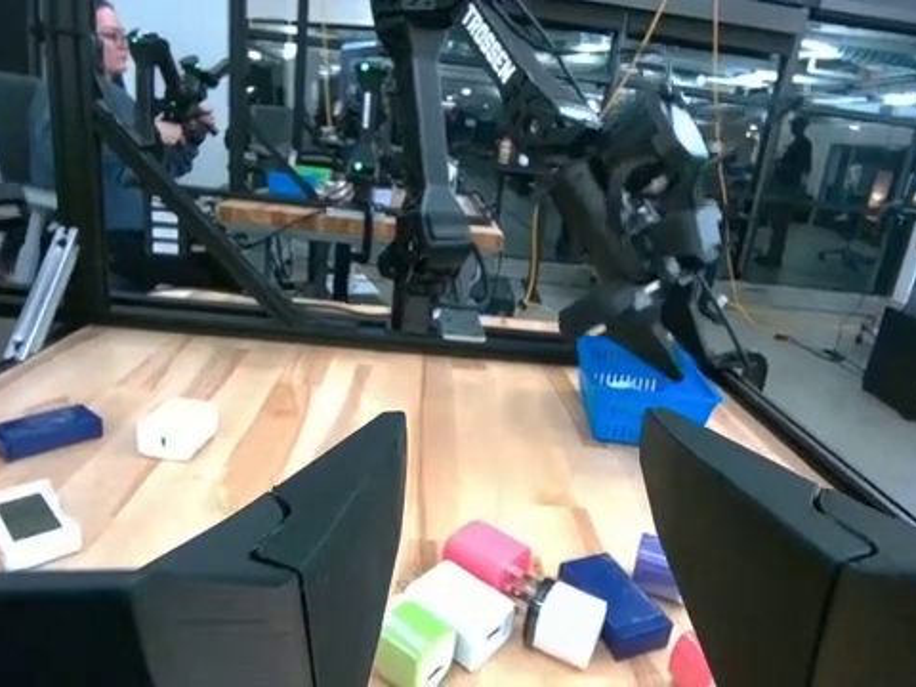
To look directly at the small white cube seen at (x=180, y=426), should a person sharing the camera's viewpoint turn left or right? Left
Turn this picture upside down. Is the small white cube seen at (x=180, y=426) then on the left or right of the green charger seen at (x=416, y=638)? Right
